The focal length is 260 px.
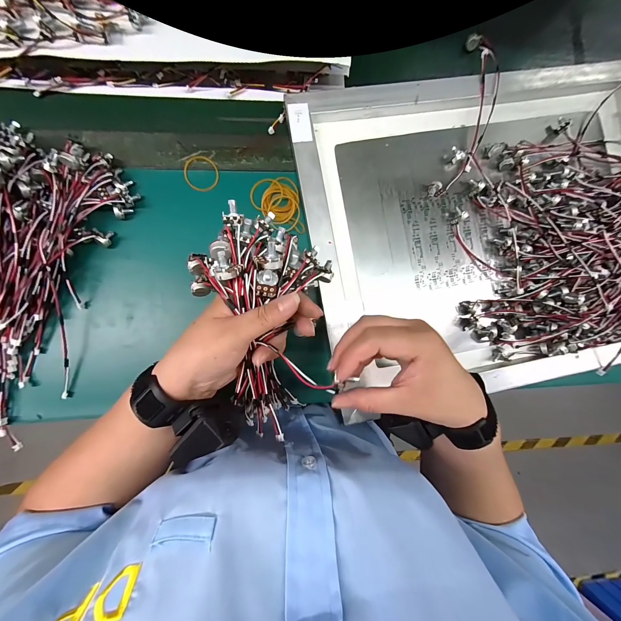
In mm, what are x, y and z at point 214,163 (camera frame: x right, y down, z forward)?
(-123, -188, 334)

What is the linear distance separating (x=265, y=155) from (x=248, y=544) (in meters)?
0.391

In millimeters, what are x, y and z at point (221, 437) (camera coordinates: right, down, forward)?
(-70, 100, 205)

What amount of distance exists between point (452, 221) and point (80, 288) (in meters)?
0.486

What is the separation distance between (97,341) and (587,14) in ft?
2.805

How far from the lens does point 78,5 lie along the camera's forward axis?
0.284 m

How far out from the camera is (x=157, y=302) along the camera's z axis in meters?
0.324

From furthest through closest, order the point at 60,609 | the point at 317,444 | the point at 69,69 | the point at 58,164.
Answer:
the point at 69,69 > the point at 58,164 > the point at 317,444 > the point at 60,609

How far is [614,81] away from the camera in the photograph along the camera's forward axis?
1.179ft

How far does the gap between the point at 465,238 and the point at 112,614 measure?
46.4 cm

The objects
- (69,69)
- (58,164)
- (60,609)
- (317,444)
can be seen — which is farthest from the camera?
(69,69)

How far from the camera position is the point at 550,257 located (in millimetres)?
344

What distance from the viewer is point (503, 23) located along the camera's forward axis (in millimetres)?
461

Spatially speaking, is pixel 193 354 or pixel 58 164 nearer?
pixel 193 354

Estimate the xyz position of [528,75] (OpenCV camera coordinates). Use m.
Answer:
(0.294, -0.317, 0.351)

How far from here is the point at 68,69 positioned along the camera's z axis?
0.308m

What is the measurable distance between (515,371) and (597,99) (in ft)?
2.082

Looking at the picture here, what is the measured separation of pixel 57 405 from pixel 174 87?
420 millimetres

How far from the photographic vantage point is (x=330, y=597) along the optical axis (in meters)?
0.147

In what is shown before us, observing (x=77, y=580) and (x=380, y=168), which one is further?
(x=380, y=168)

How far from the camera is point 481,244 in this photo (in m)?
0.364

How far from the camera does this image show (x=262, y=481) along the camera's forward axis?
0.605ft

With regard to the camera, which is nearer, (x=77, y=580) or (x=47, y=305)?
(x=77, y=580)
